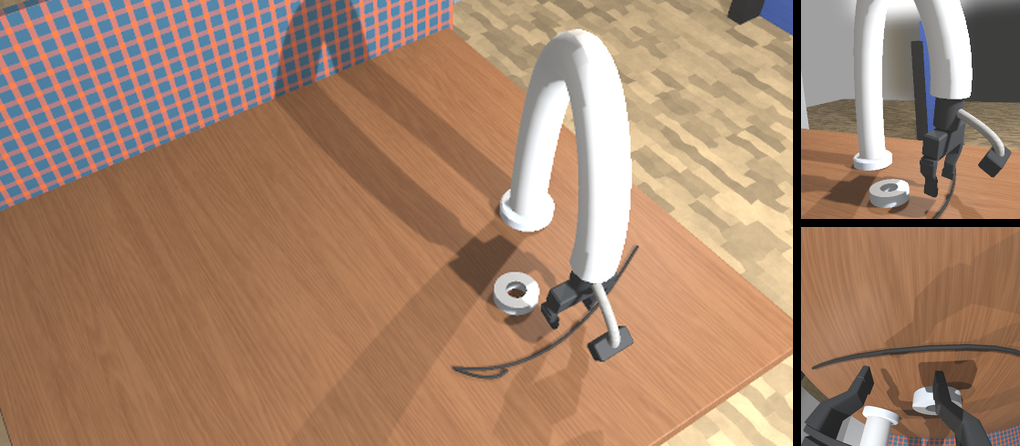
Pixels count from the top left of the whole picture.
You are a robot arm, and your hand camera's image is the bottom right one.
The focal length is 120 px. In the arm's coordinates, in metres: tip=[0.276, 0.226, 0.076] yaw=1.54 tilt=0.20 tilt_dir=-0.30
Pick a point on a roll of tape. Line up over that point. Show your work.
Roll of tape: at (927, 399)
Where the gripper would land: (905, 361)
Gap right in the image ≈ 0.026 m
Gap up in the image ≈ -0.046 m
Image right, in the arm's axes = (cos(yaw), sin(yaw)) = (cos(1.54), sin(1.54)) = (0.031, 1.000)
Image up, in the arm's axes = (-sin(yaw), cos(yaw)) = (-1.000, 0.031)
Move = gap right × image right + gap up × image up = 0.026 × (0.031, 1.000) + (-0.046) × (-1.000, 0.031) = (0.047, 0.025) m
New position = tip + move = (0.276, 0.226) + (0.047, 0.025) = (0.323, 0.251) m
Length of the move = √(0.047² + 0.025²) = 0.053 m
Already lined up (within 0.02 m)? 0.053 ≥ 0.02, so no
